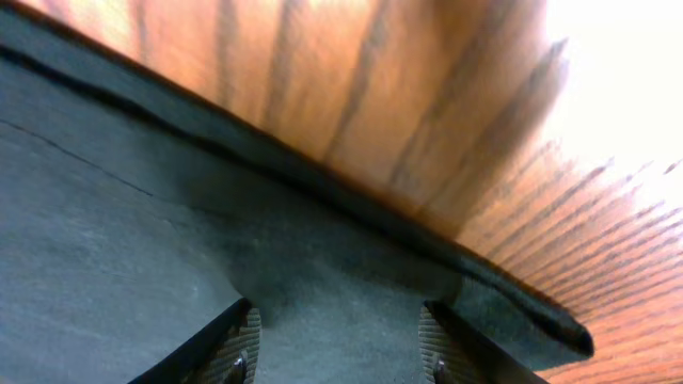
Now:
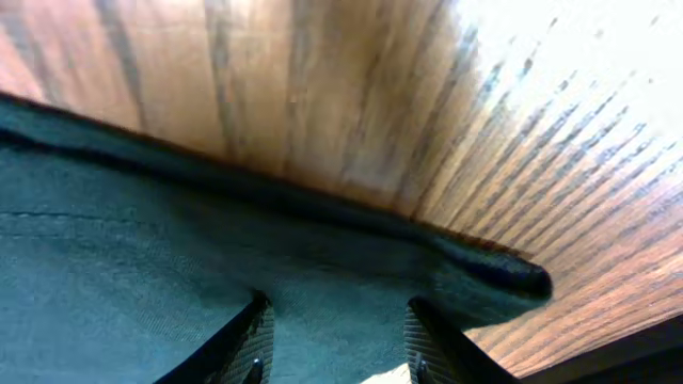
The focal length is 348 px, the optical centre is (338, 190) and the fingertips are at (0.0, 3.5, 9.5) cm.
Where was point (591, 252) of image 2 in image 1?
[642, 316]
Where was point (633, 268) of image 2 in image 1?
[671, 336]
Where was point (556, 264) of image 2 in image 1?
[605, 319]
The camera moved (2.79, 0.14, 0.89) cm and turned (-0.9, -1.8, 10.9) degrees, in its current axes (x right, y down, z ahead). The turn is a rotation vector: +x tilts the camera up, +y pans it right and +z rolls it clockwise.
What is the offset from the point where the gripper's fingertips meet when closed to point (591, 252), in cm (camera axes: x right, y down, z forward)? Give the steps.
Same point in image 1: (642, 316)
Lens distortion: small
With the camera's turn undone = (642, 316) rotated by (0.9, 1.8, -10.9) degrees = (679, 251)
Shift in x = 679 - 591 = 88 px
Pixels from centre = 679 - 338 = 341 px
Depth = (focal length · move right - pixels from centre · move ahead) / shift = (348 · 2.79 - 341 · 0.89) / 88 = (970.92 - 303.49) / 88 = 667.43 / 88 = 7.6 cm
Right of the camera = (x - centre x) · depth / focal length = (591 - 338) · 7.6 / 348 = 5.5 cm
Down from the camera = (y - centre y) · depth / focal length = (252 - 190) · 7.6 / 348 = 1.4 cm
Offset = (right, down, depth) - fingertips = (5.5, 1.4, 7.6) - (0.0, 3.5, 9.5) = (5.5, -2.1, -1.9) cm
Is that point where the fingertips would close? no
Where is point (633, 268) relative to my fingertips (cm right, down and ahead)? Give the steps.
Same point in image 1: (671, 336)
Lens distortion: small
With the camera's turn undone = (671, 336) rotated by (0.9, 1.8, -10.9) degrees = (713, 266)
Shift in x = 713 - 633 = 80 px
Pixels from centre = 713 - 338 = 375 px
Depth = (focal length · move right - pixels from centre · move ahead) / shift = (348 · 2.79 - 375 · 0.89) / 80 = (970.92 - 333.75) / 80 = 637.17 / 80 = 8.0 cm
Right of the camera = (x - centre x) · depth / focal length = (633 - 338) · 8.0 / 348 = 6.8 cm
Down from the camera = (y - centre y) · depth / focal length = (268 - 190) · 8.0 / 348 = 1.8 cm
Offset = (right, down, depth) - fingertips = (6.8, 1.8, 8.0) - (0.0, 3.5, 9.5) = (6.8, -1.7, -1.5) cm
Is that point where the fingertips would close? no
